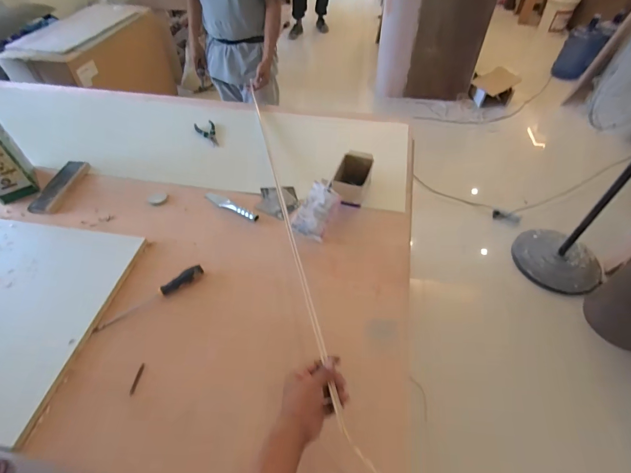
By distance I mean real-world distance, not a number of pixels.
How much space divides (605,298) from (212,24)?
7.248 ft

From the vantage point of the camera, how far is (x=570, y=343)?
171.3 centimetres

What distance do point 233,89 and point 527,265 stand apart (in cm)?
172.1

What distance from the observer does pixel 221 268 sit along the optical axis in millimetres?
835

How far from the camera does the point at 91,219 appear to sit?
37.96 inches

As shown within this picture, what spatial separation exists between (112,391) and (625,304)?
80.96 inches

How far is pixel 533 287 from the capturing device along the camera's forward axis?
72.42 inches

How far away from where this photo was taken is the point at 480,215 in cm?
205.1

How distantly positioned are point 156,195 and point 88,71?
155.9cm

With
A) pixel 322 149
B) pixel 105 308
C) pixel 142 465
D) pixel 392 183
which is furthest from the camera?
pixel 322 149

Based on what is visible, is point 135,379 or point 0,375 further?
point 0,375

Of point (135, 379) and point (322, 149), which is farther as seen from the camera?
point (322, 149)

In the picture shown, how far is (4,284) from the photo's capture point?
80.4cm

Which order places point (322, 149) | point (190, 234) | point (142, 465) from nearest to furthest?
point (142, 465)
point (190, 234)
point (322, 149)

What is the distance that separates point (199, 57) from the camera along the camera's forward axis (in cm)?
164.0

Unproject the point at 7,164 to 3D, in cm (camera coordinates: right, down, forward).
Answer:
(-84.5, -19.6, 94.4)

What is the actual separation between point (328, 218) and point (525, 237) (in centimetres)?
144.7

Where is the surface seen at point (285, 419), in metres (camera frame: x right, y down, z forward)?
(-0.041, 0.249, 0.467)

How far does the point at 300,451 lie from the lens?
457 mm

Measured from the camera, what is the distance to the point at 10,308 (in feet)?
2.645

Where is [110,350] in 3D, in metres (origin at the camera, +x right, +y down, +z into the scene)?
(-0.424, 0.236, 0.711)

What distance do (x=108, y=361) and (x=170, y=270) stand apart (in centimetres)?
22.5
